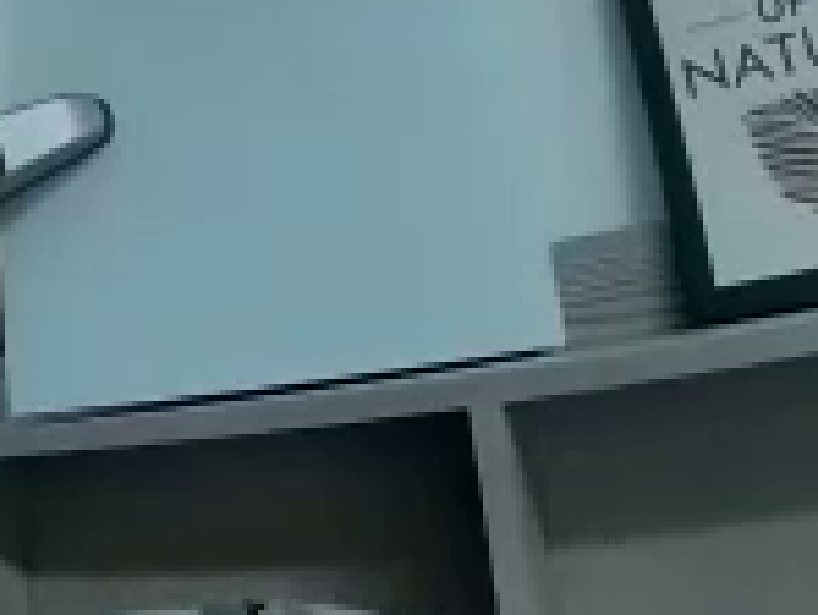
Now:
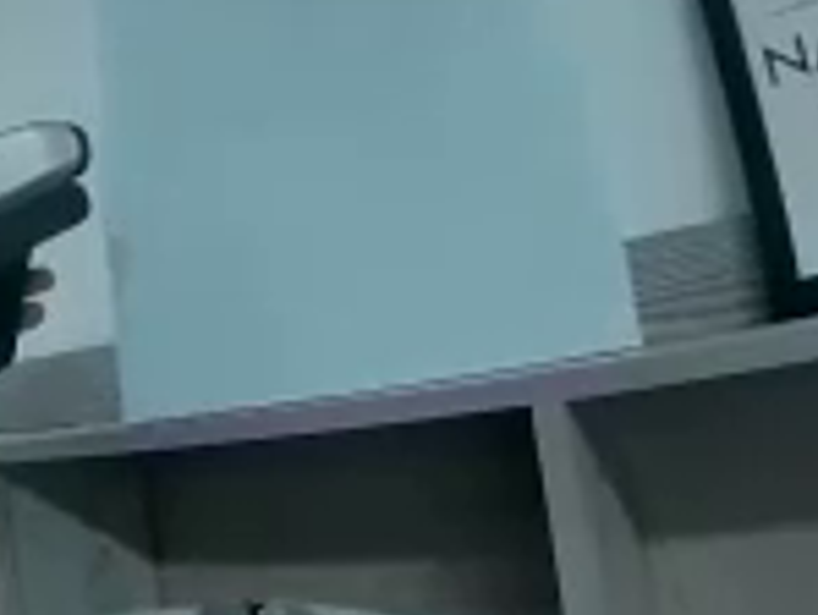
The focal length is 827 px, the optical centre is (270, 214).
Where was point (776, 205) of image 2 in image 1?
[693, 215]
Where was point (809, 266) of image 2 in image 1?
[725, 275]
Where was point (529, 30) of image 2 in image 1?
[463, 26]
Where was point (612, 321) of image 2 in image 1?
[538, 323]
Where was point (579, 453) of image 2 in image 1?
[510, 456]
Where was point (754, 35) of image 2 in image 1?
[675, 48]
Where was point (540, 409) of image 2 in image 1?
[477, 411]
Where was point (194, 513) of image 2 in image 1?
[77, 520]
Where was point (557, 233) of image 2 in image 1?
[484, 237]
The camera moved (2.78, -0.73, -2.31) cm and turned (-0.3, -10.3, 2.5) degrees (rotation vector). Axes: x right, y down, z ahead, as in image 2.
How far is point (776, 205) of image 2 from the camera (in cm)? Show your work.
Match in image 1: (693, 215)
Lens distortion: too large to triangulate
Depth ≈ 33.6 cm
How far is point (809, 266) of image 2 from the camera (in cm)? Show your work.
Match in image 1: (725, 275)
Lens distortion: too large to triangulate
Depth ≈ 32.1 cm
